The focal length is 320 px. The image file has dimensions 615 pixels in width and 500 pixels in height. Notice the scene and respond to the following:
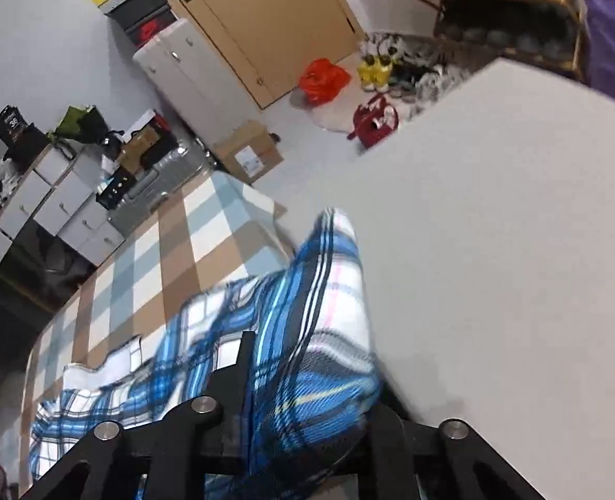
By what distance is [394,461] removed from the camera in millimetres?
58

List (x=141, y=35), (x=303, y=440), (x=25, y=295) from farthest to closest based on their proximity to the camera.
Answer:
(x=25, y=295)
(x=141, y=35)
(x=303, y=440)

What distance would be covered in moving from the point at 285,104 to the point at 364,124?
0.870 m

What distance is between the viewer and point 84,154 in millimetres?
1240

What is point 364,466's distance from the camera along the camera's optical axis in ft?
0.211

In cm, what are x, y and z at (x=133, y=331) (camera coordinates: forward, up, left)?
(39.0, -11.3, 23.8)

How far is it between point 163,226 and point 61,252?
1.325 m

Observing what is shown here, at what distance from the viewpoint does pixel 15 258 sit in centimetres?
131.7

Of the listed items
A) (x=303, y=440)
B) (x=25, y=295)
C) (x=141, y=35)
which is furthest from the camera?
(x=25, y=295)

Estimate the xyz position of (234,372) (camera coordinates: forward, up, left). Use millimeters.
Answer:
(93, -38, 22)

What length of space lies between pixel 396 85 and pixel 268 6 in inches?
36.35

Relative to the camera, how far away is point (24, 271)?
1.366m

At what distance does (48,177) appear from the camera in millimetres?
1051

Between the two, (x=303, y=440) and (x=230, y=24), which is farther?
(x=230, y=24)

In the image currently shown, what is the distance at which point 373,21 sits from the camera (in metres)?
1.588

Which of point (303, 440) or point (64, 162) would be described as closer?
point (303, 440)

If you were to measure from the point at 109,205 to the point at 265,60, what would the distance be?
1162 millimetres

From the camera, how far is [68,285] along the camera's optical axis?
142.2cm

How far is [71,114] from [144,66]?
16.78 inches

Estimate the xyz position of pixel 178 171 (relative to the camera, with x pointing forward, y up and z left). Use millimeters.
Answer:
(1118, 298, 478)

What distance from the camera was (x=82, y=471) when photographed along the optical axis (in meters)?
0.045

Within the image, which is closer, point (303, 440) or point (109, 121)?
point (303, 440)

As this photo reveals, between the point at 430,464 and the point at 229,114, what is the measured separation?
1395 mm
